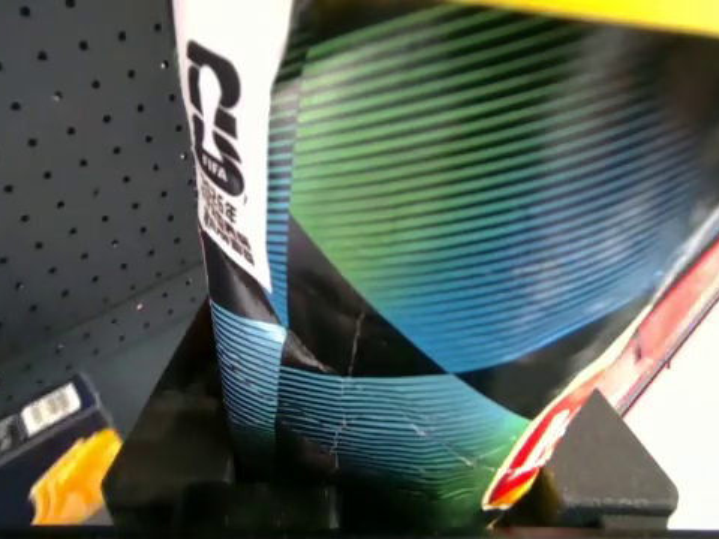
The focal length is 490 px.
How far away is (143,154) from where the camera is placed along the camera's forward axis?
317 millimetres

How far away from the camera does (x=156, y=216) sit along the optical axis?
0.351 metres

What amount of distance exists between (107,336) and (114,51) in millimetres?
223

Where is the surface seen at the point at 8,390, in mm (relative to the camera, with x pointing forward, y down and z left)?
(345, 92, 266)

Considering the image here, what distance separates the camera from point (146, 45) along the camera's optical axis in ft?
0.914

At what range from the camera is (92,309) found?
1.177ft

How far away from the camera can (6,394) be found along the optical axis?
0.346 meters

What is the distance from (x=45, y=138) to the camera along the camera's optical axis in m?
0.268

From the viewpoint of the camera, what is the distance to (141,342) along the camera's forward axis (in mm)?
412

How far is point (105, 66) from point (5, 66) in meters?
0.051

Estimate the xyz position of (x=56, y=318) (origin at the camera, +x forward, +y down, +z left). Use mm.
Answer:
(341, 36, 224)

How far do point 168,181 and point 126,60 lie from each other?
0.294 ft

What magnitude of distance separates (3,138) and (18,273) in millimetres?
94

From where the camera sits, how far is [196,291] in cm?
42.8

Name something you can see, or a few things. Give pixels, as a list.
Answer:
- can (439, 256)
